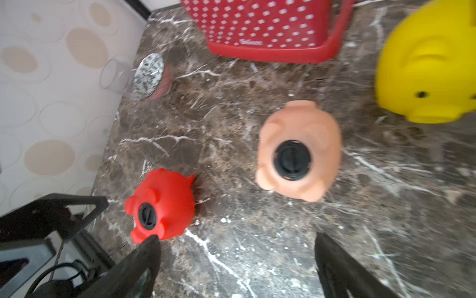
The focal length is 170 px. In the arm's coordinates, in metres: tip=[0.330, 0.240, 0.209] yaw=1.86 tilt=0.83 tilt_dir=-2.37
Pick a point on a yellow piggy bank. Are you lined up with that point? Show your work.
Yellow piggy bank: at (425, 72)
Spot straight below the gripper: (293, 212)
Gap right in the image ≈ 0.143 m
Gap up in the image ≈ 0.131 m
Image right, in the arm's axes = (cos(yaw), sin(yaw)) = (cos(1.86), sin(1.86)) = (-0.285, 0.958)
Image up, in the arm's axes = (-sin(yaw), cos(yaw)) = (-0.958, -0.285)
Move = gap right × image right + gap up × image up = 0.143 × (-0.285, 0.958) + 0.131 × (-0.958, -0.285) = (-0.166, 0.100) m
Target = tip + move = (0.330, 0.240) + (-0.166, 0.100) = (0.164, 0.340) m
Distance to move = √((-0.166)² + 0.100²) = 0.194 m
Lined up (within 0.02 m)? 0.194 ≥ 0.02, so no
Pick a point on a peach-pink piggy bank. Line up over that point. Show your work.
Peach-pink piggy bank: at (299, 152)
Spot straight below the gripper: (293, 212)
Gap right in the image ≈ 0.026 m
Gap up in the image ≈ 0.069 m
Image right, in the arm's axes = (cos(yaw), sin(yaw)) = (cos(1.86), sin(1.86)) = (-0.285, 0.958)
Image up, in the arm's axes = (-sin(yaw), cos(yaw)) = (-0.958, -0.285)
Move = gap right × image right + gap up × image up = 0.026 × (-0.285, 0.958) + 0.069 × (-0.958, -0.285) = (-0.074, 0.005) m
Target = tip + move = (0.330, 0.240) + (-0.074, 0.005) = (0.256, 0.245) m
Distance to move = √((-0.074)² + 0.005²) = 0.074 m
Lined up before moving (within 0.02 m)? 0.074 ≥ 0.02, so no
